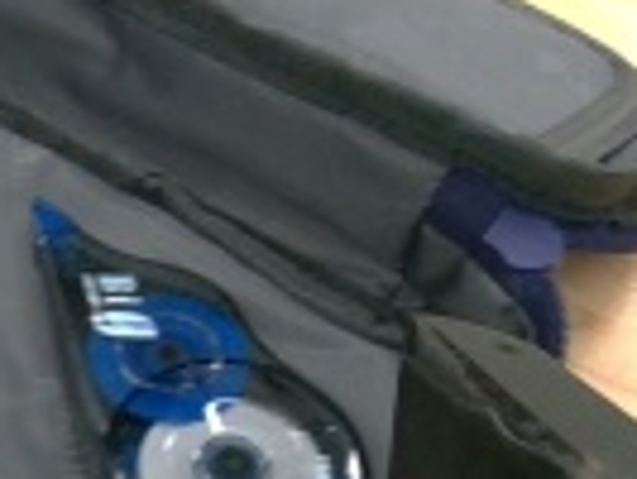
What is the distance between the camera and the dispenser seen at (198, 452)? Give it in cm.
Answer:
About 19cm
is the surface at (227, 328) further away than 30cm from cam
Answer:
No
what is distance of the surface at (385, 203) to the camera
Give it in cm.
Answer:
About 22cm
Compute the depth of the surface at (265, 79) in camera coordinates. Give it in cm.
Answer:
About 22cm
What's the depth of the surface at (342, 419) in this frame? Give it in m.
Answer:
About 0.20m
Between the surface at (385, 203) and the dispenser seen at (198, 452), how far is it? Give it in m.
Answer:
About 0.06m
